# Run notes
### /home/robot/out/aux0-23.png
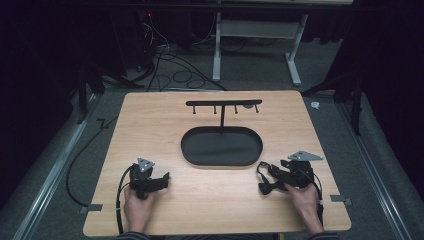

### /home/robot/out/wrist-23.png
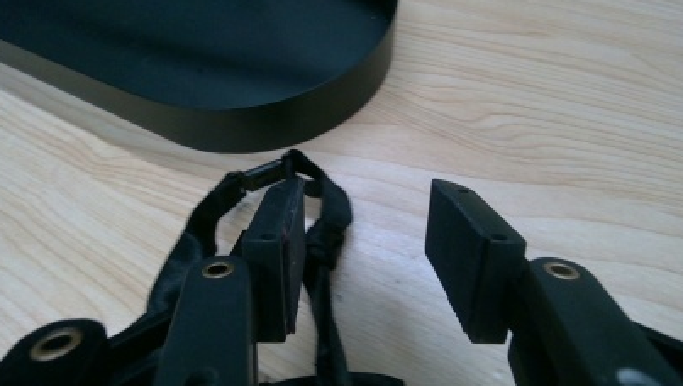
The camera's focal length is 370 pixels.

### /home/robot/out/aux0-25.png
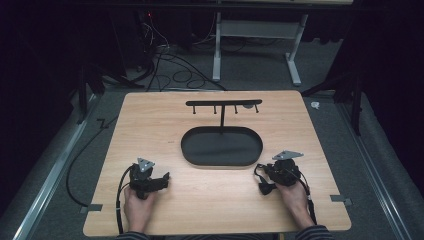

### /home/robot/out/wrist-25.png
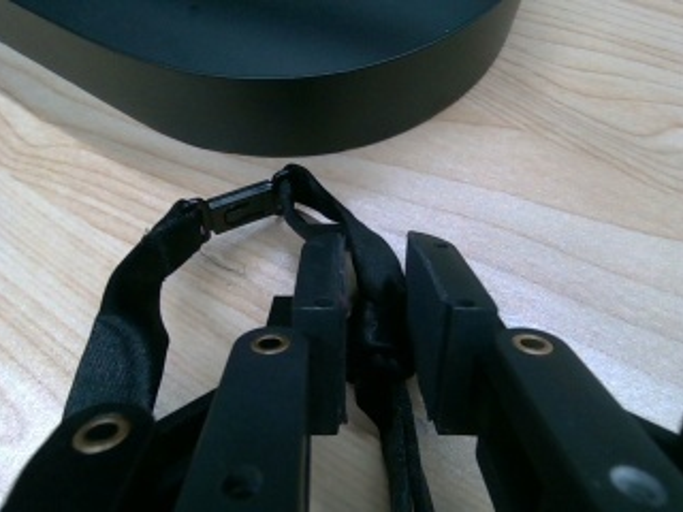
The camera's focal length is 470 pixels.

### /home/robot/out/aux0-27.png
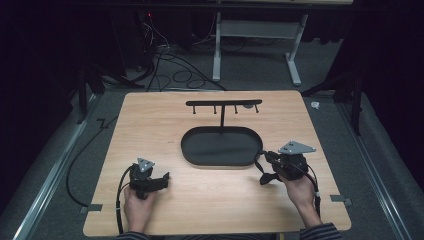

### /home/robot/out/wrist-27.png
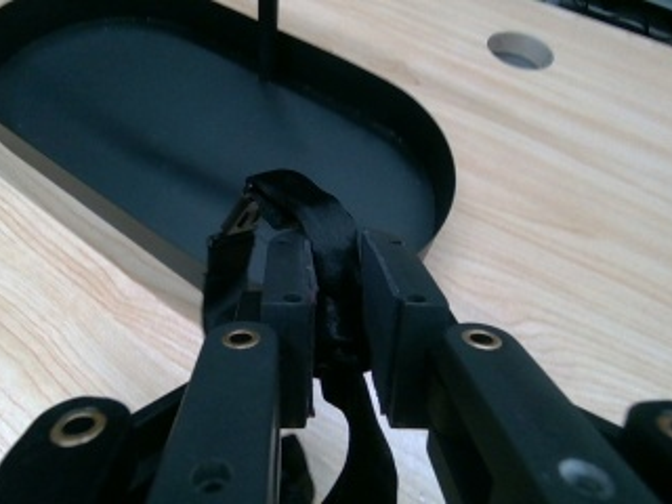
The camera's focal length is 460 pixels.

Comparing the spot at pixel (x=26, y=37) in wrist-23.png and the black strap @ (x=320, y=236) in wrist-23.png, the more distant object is the spot at pixel (x=26, y=37) in wrist-23.png.
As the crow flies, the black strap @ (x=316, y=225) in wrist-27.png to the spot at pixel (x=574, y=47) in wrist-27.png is 13.7 inches.
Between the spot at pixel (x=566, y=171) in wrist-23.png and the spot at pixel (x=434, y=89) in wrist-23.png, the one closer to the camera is the spot at pixel (x=566, y=171) in wrist-23.png.
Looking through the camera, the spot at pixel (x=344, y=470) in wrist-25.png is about 3.9 inches away.
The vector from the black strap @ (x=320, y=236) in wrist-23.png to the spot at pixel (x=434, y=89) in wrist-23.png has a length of 4.1 inches.
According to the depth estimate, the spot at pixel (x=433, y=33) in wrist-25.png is 5.8 inches from the camera.
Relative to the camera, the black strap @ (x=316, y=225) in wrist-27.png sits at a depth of 4.5 inches.
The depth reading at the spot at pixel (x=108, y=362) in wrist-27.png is 7.2 inches.
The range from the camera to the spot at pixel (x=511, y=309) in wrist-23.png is 2.9 inches.
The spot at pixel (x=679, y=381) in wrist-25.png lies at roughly 4.1 inches from the camera.
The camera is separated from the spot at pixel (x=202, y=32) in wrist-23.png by 8.5 inches.
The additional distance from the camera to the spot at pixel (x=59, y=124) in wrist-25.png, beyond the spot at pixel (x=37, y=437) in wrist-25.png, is 1.4 inches.
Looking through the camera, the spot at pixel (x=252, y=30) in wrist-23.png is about 8.5 inches away.
